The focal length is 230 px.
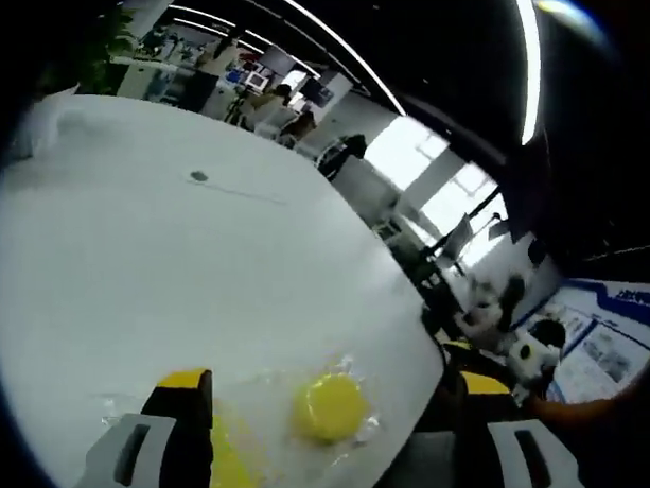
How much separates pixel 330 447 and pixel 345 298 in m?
0.282

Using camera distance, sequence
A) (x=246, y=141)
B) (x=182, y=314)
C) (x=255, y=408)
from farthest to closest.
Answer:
(x=246, y=141), (x=182, y=314), (x=255, y=408)

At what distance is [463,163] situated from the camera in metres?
3.793

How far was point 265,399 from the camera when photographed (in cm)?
18.5

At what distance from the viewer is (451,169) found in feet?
12.957

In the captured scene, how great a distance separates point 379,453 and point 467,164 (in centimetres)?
494.8

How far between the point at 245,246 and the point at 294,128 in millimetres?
2948

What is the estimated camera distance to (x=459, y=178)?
3840 millimetres

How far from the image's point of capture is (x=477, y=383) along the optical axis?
2.71 inches

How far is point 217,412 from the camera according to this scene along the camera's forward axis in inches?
5.68

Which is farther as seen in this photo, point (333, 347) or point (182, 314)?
point (333, 347)

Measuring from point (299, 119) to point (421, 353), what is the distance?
315.8 cm

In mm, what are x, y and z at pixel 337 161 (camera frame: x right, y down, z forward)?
(198, -1351, 3510)

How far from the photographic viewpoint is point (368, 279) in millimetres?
559

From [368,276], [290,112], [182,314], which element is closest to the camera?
[182,314]

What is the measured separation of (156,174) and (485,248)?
4.391m

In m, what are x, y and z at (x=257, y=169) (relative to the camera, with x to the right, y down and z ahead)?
(-0.202, -0.225, 0.624)

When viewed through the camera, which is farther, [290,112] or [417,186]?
[417,186]

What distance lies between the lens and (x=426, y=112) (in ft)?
11.883

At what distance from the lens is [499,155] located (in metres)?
2.707

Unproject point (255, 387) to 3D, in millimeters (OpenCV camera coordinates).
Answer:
(-75, 146, 189)

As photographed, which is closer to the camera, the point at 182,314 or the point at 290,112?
the point at 182,314

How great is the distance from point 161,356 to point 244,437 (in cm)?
10.8
